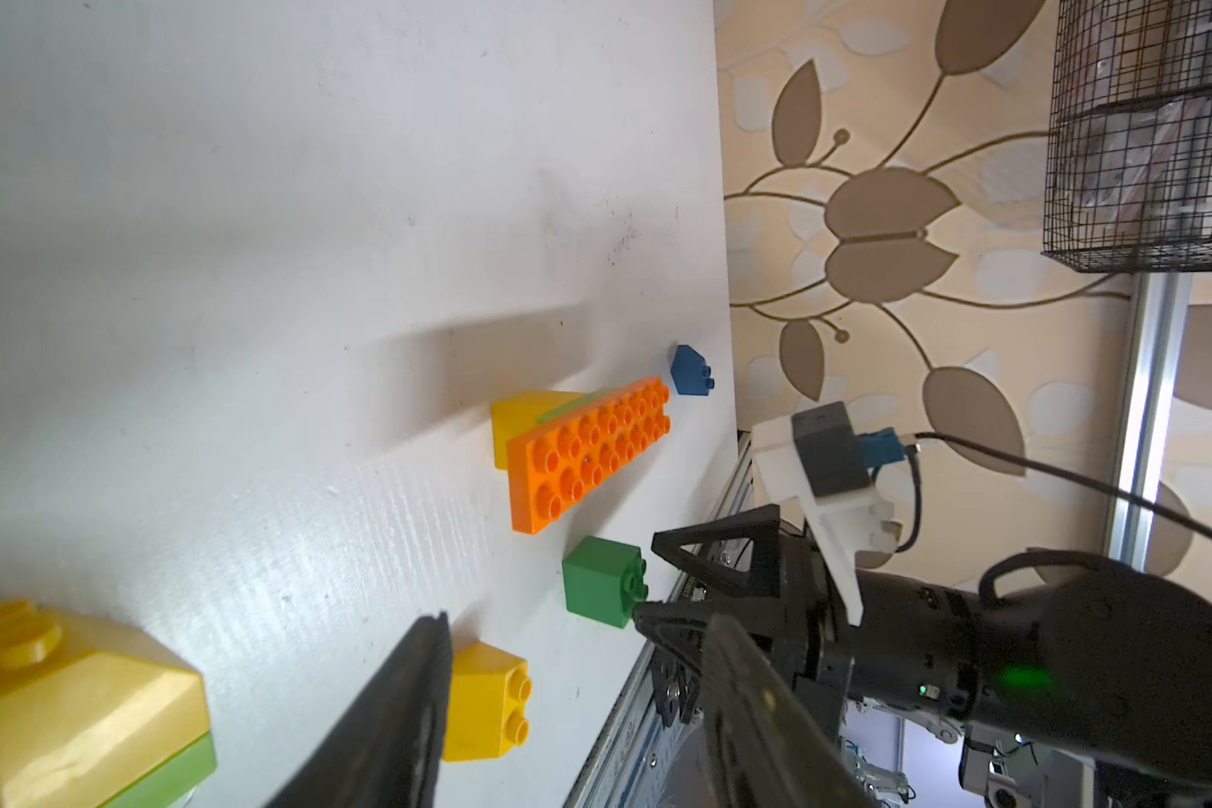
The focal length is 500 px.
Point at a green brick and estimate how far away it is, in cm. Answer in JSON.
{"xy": [602, 569], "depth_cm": 28.8}
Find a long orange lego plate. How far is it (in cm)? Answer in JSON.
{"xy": [562, 458], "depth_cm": 18.7}
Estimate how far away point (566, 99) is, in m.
0.292
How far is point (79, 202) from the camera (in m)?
0.114
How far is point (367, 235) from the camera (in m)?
0.179
